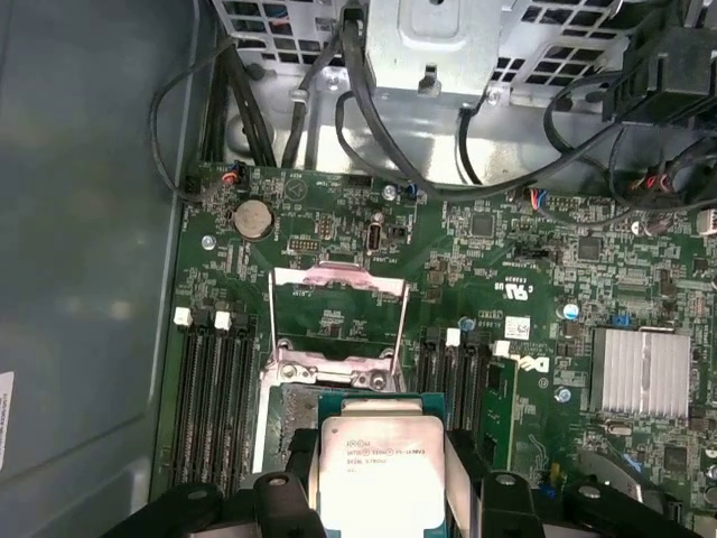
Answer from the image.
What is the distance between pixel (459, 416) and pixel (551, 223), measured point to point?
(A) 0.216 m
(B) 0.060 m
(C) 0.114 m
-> (C)
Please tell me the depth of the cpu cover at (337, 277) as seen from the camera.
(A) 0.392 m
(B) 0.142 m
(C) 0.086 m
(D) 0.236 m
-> (D)
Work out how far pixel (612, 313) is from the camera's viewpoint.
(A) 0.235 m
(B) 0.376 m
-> (A)
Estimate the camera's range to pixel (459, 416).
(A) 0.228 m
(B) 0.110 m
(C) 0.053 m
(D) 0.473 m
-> (A)
